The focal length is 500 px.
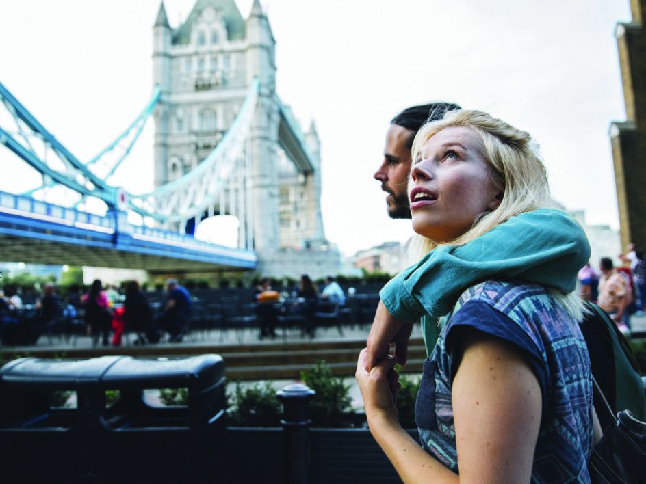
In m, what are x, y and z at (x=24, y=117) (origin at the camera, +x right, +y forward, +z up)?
(-9.18, 15.38, 3.85)

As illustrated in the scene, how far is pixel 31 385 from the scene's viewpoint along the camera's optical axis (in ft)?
8.07

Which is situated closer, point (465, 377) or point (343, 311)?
point (465, 377)

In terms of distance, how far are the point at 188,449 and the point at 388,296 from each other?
195cm

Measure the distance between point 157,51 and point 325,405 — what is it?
141 feet

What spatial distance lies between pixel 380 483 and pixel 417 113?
6.26 feet

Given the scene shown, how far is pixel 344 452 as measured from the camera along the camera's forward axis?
101 inches

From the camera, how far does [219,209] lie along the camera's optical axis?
3928cm

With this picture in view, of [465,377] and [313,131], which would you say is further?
[313,131]

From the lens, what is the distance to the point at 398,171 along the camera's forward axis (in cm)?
139

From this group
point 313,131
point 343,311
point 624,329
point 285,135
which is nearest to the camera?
point 624,329

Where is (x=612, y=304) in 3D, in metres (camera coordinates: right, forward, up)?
(3.83, 6.61, -0.83)

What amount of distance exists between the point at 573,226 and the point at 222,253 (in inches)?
1027

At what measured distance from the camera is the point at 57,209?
570 inches

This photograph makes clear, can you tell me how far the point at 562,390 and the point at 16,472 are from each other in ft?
8.85

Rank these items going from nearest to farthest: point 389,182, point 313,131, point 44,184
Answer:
1. point 389,182
2. point 44,184
3. point 313,131

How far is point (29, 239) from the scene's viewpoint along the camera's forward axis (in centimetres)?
1381

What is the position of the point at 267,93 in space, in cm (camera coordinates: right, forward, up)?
(-444, 3972, 1184)

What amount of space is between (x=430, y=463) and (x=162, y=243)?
71.4ft

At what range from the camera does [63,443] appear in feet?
7.79

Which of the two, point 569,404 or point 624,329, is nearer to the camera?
point 569,404

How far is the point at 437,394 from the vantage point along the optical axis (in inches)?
30.8

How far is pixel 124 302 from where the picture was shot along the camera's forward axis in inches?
346
